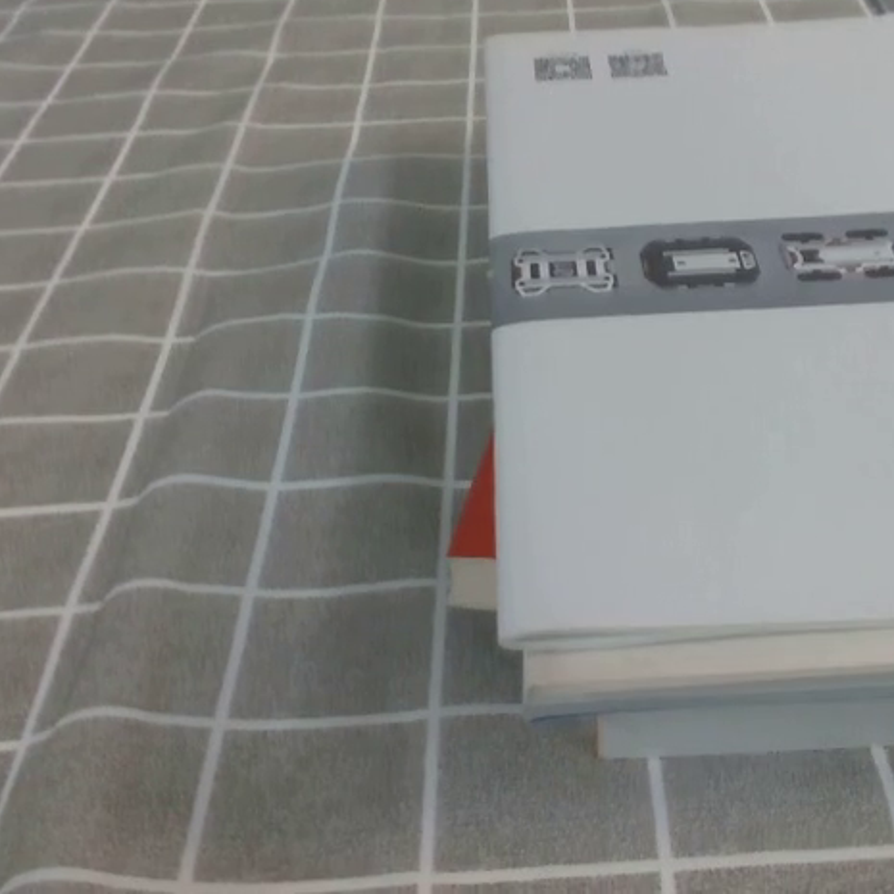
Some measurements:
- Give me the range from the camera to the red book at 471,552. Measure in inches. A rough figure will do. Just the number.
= 10
